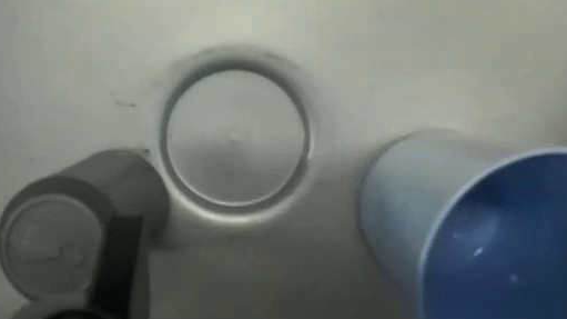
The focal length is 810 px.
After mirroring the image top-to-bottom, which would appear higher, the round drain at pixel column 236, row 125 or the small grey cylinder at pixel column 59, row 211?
the small grey cylinder

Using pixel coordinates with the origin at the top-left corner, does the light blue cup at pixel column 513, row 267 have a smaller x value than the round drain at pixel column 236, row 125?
no

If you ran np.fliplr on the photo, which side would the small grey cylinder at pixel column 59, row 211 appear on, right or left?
right

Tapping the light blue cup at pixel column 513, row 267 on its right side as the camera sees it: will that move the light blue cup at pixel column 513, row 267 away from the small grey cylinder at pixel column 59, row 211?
no

